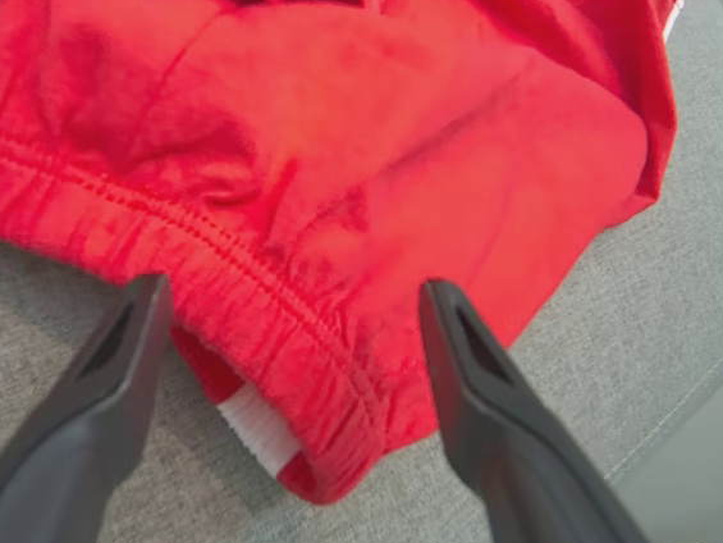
<question>Estimate the camera's range to the surface at x=401, y=489.</question>
<answer>6.4 in</answer>
<question>Estimate the camera's range to the surface at x=687, y=341.</question>
<answer>10.9 in</answer>
<question>Estimate the camera's range to the surface at x=640, y=87.</question>
<answer>10.2 in</answer>
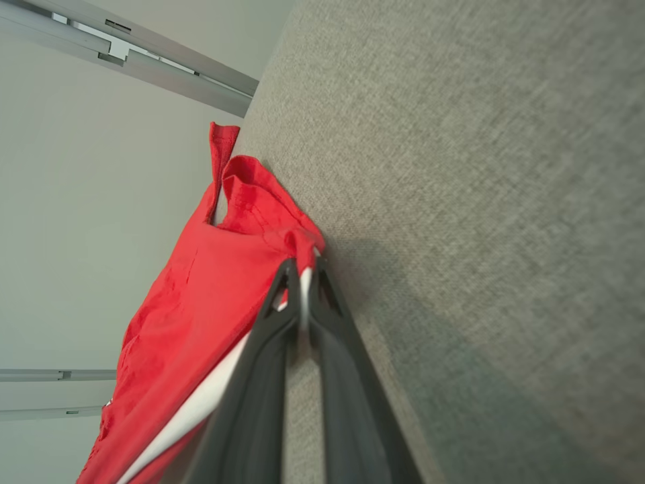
<question>Estimate the camera's range to the surface at x=308, y=42.</question>
<answer>6.2 in</answer>
<question>Estimate the camera's range to the surface at x=60, y=223.</question>
<answer>23.2 in</answer>
<question>Estimate the camera's range to the surface at x=67, y=165.</question>
<answer>20.9 in</answer>
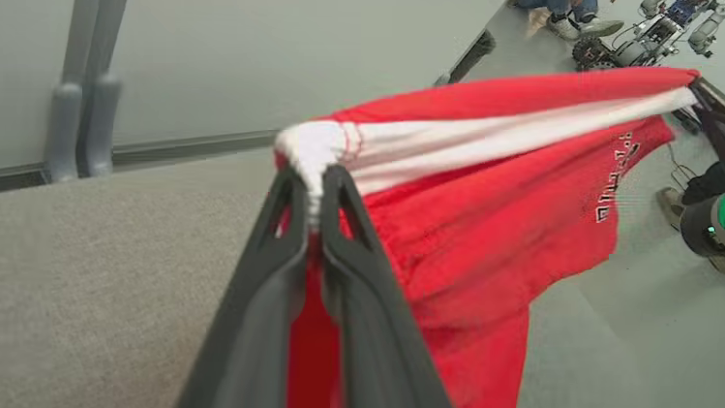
<question>Estimate the camera's range to the surface at x=48, y=366.</question>
<answer>10.5 in</answer>
<question>Estimate the camera's range to the surface at x=146, y=132.</question>
<answer>29.7 in</answer>
<question>Estimate the camera's range to the surface at x=717, y=32.</question>
<answer>124.8 in</answer>
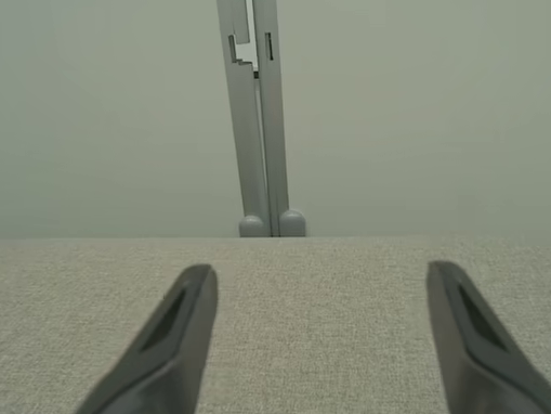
<question>Estimate the camera's range to the surface at x=348, y=147.</question>
<answer>29.4 in</answer>
<question>Estimate the camera's range to the surface at x=324, y=280.</question>
<answer>15.4 in</answer>
<question>Estimate the camera's range to the surface at x=447, y=188.</question>
<answer>29.4 in</answer>
